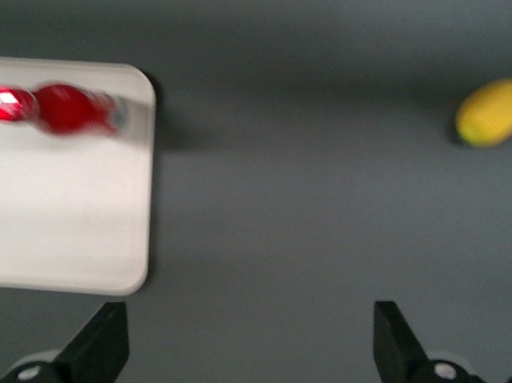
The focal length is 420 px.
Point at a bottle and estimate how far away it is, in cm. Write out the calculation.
Position in the image: (61, 108)
Opposite edges: (56, 82), (56, 134)
Size in the image = 134 − 82 = 52 px
True size ≈ 4.3 cm
Depth = focal length × true size / size in the image = 420 × 4.3 / 52 = 34.7 cm
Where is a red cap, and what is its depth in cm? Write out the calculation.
Position in the image: (10, 104)
Opposite edges: (12, 88), (12, 120)
Size in the image = 120 − 88 = 32 px
True size ≈ 2.4 cm
Depth = focal length × true size / size in the image = 420 × 2.4 / 32 = 31.5 cm
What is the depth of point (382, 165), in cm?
49.5
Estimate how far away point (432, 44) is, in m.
0.49
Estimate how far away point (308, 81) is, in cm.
49.0
